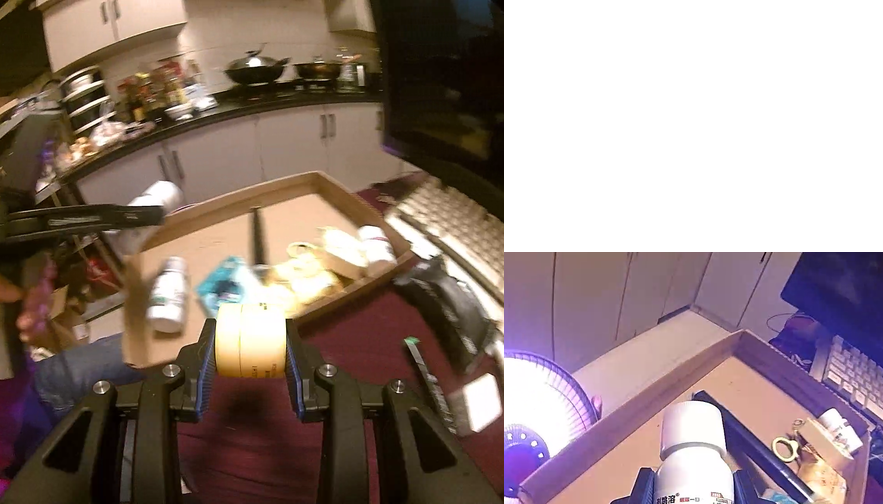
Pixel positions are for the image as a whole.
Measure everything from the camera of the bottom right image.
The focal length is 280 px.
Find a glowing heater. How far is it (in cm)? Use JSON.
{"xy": [506, 450], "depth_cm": 45.6}
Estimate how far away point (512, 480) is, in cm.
45.8
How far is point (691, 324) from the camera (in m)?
1.77
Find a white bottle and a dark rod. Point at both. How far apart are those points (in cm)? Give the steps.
White bottle: pixel (693, 500), depth ≈ 9.6 cm
Dark rod: pixel (759, 450), depth ≈ 22.0 cm
Offset in the image plane ≈ 5.3 cm
Depth offset = 22.0 - 9.6 = 12.4 cm
Distance = sqrt(offset in the image plane^2 + depth offset^2) = sqrt(5.3^2 + 12.4^2) = 13.5 cm
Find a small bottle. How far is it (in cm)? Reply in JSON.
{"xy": [840, 426], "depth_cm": 27.8}
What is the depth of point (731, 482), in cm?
10.8
